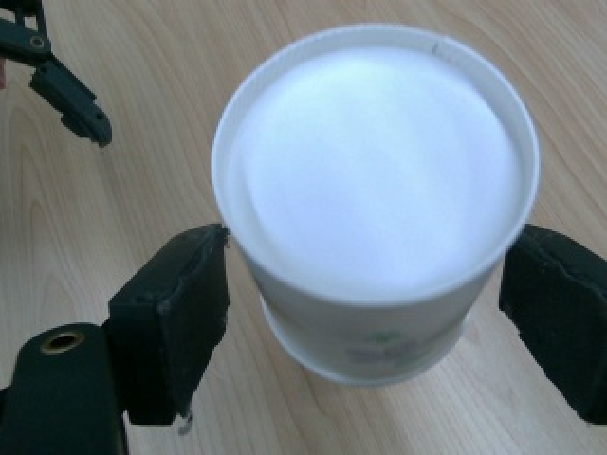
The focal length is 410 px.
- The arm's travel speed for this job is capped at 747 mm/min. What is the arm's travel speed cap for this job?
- The travel speed is capped at 747 mm/min.
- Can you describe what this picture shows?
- A white, round, cup-like object sits between two black gripper fingers above a light wood-grain surface, with part of another dark mechanical device at the upper left.
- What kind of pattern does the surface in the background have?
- It has a light brown wood grain pattern.
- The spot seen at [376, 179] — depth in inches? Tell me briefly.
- Roughly 4 inches from the viewpoint.
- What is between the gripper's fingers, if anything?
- A white, round, cup-like object
